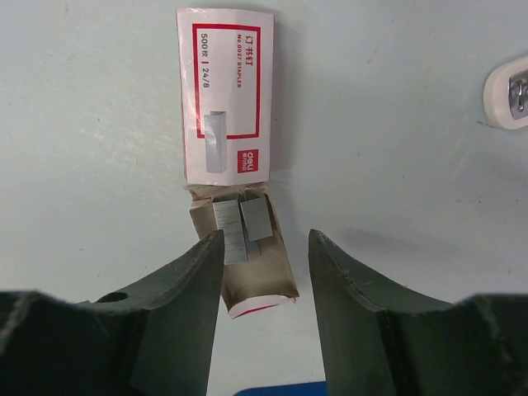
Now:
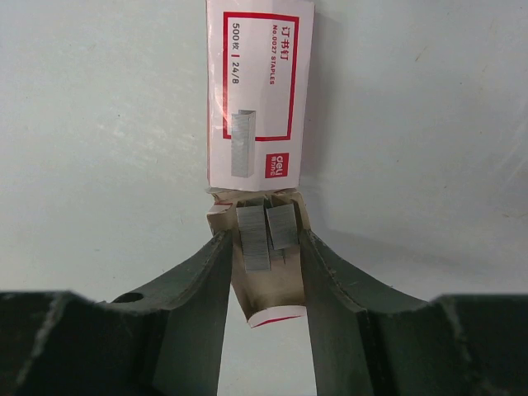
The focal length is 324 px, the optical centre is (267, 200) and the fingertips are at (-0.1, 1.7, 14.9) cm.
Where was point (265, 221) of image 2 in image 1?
[240, 214]
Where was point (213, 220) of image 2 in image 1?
[194, 215]
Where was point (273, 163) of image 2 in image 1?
[244, 159]
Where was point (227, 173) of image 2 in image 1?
[202, 170]
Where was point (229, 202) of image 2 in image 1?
[207, 197]
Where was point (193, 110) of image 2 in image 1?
[168, 112]
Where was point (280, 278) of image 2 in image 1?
[258, 269]
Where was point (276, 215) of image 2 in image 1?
[250, 208]
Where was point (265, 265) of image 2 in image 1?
[242, 256]
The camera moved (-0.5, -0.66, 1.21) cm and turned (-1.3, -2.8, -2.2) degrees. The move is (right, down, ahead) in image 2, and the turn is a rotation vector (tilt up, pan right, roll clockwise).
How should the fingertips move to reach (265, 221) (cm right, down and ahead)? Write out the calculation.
In image 1: (240, 214)
Lens distortion: small
Without the rotation = (240, 214) rotated by (1.3, 2.8, 2.2) degrees = (256, 206)
Parallax in y = 206 - 221 = -15 px
Pixels from centre = 206 - 200 = 6 px
Depth = (focal length · move down - pixels from centre · move ahead) / parallax = (324 · (-0.66) - 6 · 1.21) / (-15) = (-213.84 - 7.26) / (-15) = -221.1 / (-15) = 14.7 cm
Right of the camera = (x - centre x) · depth / focal length = (265 - 267) · 14.7 / 324 = -0.1 cm
Down from the camera = (y - centre y) · depth / focal length = (221 - 200) · 14.7 / 324 = 1.0 cm
Offset = (right, down, depth) - fingertips = (-0.1, 1.0, 14.7) - (-0.1, 1.7, 14.9) = (0.0, -0.7, -0.2) cm
Between the fingers? yes
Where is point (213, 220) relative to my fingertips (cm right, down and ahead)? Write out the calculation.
In image 1: (194, 215)
Lens distortion: small
Without the rotation = (194, 215) rotated by (1.3, 2.8, 2.2) degrees = (210, 205)
Parallax in y = 205 - 220 = -15 px
Pixels from centre = 205 - 200 = 5 px
Depth = (focal length · move down - pixels from centre · move ahead) / parallax = (324 · (-0.66) - 5 · 1.21) / (-15) = (-213.84 - 6.05) / (-15) = -219.89 / (-15) = 14.7 cm
Right of the camera = (x - centre x) · depth / focal length = (213 - 267) · 14.7 / 324 = -2.4 cm
Down from the camera = (y - centre y) · depth / focal length = (220 - 200) · 14.7 / 324 = 0.9 cm
Offset = (right, down, depth) - fingertips = (-2.4, 0.9, 14.7) - (-0.1, 1.7, 14.9) = (-2.3, -0.8, -0.2) cm
Between the fingers? maybe
